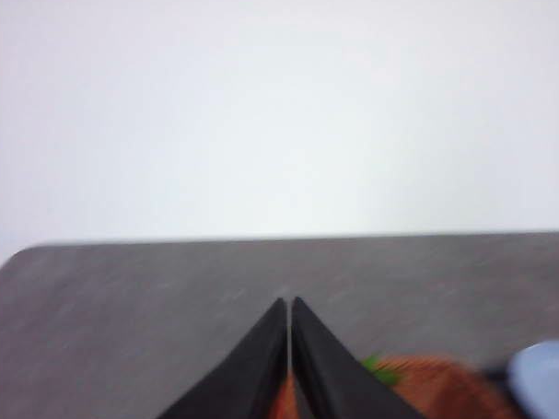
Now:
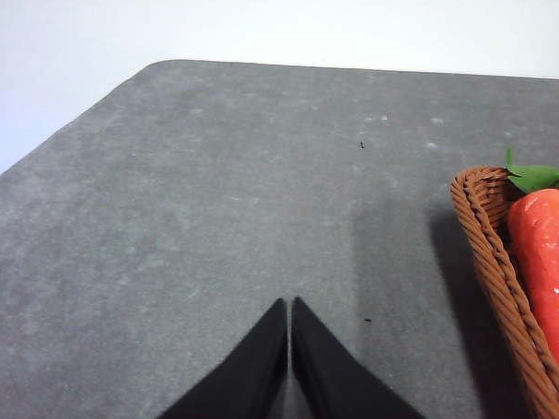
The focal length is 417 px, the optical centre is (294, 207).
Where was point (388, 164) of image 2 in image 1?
hidden
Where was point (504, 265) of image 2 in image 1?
out of view
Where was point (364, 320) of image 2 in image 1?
out of view
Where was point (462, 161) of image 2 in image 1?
hidden
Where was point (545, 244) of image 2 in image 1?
out of view
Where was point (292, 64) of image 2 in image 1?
[158, 239]
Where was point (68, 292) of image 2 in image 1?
out of view
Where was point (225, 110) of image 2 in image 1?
[93, 306]
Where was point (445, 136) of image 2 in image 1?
hidden
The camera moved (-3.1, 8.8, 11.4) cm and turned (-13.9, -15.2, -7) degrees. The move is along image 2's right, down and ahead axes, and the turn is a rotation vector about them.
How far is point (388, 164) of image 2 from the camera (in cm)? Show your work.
Same point in image 1: hidden, so can't triangulate
Estimated depth ≈ 43.9 cm
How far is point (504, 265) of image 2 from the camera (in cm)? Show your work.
Same point in image 1: out of view, so can't triangulate
Estimated depth ≈ 21.5 cm
